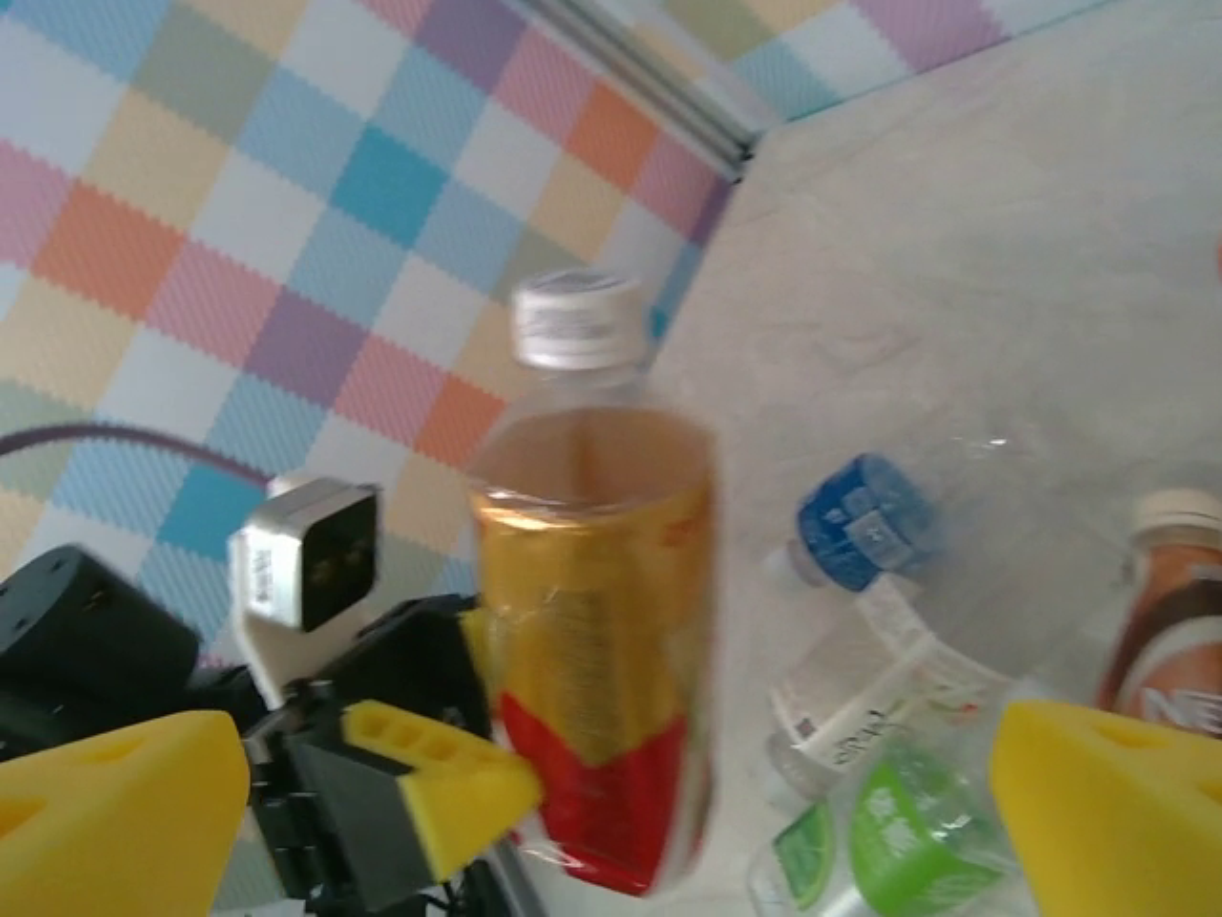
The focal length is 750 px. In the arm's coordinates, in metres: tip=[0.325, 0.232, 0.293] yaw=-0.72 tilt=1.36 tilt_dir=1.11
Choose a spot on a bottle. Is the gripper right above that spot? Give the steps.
Bottle: pixel (592, 478)
Spot straight below the gripper: right of the image
Offset right in the image ≈ -0.031 m
Offset up in the image ≈ 0.079 m
Image right, in the arm's axes = (cos(yaw), sin(yaw)) = (cos(-0.72), sin(-0.72)) = (0.752, -0.659)
Image up, in the arm's axes = (-sin(yaw), cos(yaw)) = (0.659, 0.752)
Move = offset right × image right + offset up × image up = -0.031 × (0.752, -0.659) + 0.079 × (0.659, 0.752) = (0.029, 0.080) m
Target = tip + move = (0.325, 0.232) + (0.029, 0.080) = (0.354, 0.312) m
Length of the move = √(0.029² + 0.080²) = 0.085 m
Lined up (within 0.02 m)? 0.085 ≥ 0.02, so no
